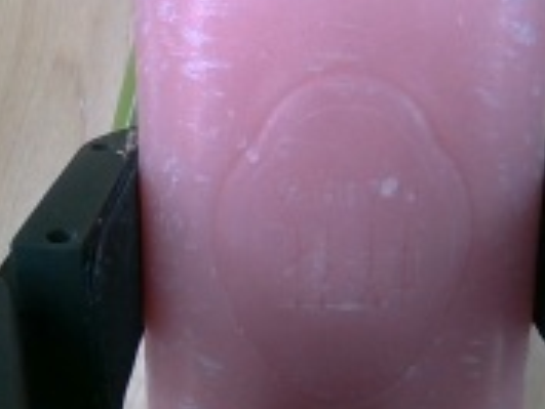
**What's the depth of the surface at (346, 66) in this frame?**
The surface at (346, 66) lies at roughly 7.3 cm from the camera.

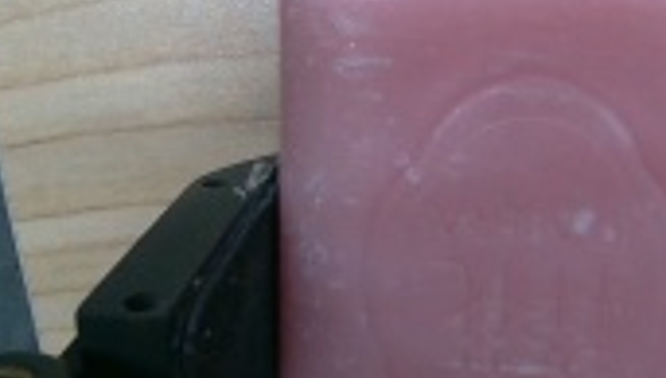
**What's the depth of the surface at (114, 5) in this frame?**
The surface at (114, 5) lies at roughly 11.8 cm from the camera.

